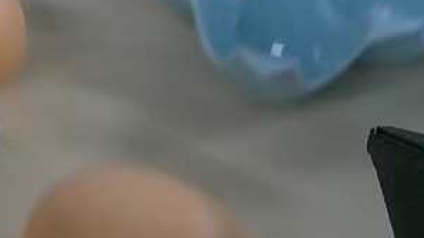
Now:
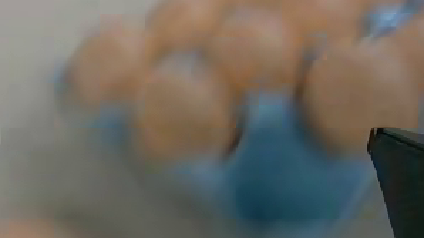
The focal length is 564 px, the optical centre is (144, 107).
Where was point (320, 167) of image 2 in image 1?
[335, 25]
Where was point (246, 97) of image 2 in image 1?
out of view
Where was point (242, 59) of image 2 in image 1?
out of view
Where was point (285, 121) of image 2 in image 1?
out of view
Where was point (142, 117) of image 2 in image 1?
out of view
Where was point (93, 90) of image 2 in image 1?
out of view
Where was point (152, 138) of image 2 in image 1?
out of view
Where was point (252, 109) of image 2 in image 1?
out of view
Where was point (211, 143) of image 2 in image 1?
out of view
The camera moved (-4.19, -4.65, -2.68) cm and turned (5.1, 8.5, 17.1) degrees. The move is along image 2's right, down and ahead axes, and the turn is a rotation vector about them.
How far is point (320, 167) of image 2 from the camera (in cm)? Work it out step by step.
Same point in image 1: (335, 25)
Lens distortion: small
Without the rotation = (335, 25) rotated by (-5.1, -8.5, -17.1) degrees = (222, 39)
Disparity in y = 39 - 167 = -128 px
Pixels from centre = 39 - 107 = -68 px
Depth = (focal length × move down - pixels from centre × move ahead) / disparity = (564 × (-4.65) - (-68) × (-2.68)) / (-128) = (-2622.6 - 182.24) / (-128) = -2804.84 / (-128) = 21.9 cm
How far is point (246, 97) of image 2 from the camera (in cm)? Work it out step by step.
Same point in image 1: out of view, so can't triangulate
Depth by eye ≈ 23.4 cm
